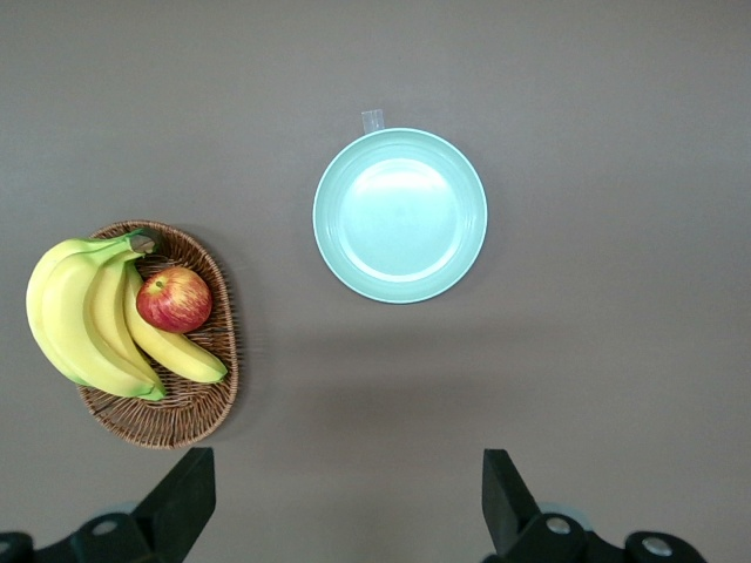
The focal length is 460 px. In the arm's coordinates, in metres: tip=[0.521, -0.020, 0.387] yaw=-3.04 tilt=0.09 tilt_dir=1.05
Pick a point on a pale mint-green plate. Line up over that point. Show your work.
Pale mint-green plate: at (400, 205)
Where the gripper would land: (386, 289)
Error right in the image ≈ 0.018 m
Error up in the image ≈ 0.097 m
Image right, in the arm's axes = (cos(yaw), sin(yaw)) = (cos(-3.04), sin(-3.04)) = (-0.995, -0.101)
Image up, in the arm's axes = (-sin(yaw), cos(yaw)) = (0.101, -0.995)
Move = error right × image right + error up × image up = 0.018 × (-0.995, -0.101) + 0.097 × (0.101, -0.995) = (-0.008, -0.098) m
New position = tip + move = (0.521, -0.020) + (-0.008, -0.098) = (0.513, -0.118) m
Length of the move = √((-0.008)² + (-0.098)²) = 0.098 m
Lined up before the move (within 0.02 m)? 0.098 ≥ 0.02, so no
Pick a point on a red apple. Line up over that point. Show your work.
Red apple: at (173, 302)
Where the gripper would land: (386, 289)
Error right in the image ≈ -0.231 m
Error up in the image ≈ -0.004 m
Image right, in the arm's axes = (cos(yaw), sin(yaw)) = (cos(-3.04), sin(-3.04)) = (-0.995, -0.101)
Image up, in the arm's axes = (-sin(yaw), cos(yaw)) = (0.101, -0.995)
Move = error right × image right + error up × image up = -0.231 × (-0.995, -0.101) + (-0.004) × (0.101, -0.995) = (0.229, 0.027) m
New position = tip + move = (0.521, -0.020) + (0.229, 0.027) = (0.750, 0.007) m
Length of the move = √(0.229² + 0.027²) = 0.231 m
Lined up before the move (within 0.02 m)? 0.231 ≥ 0.02, so no
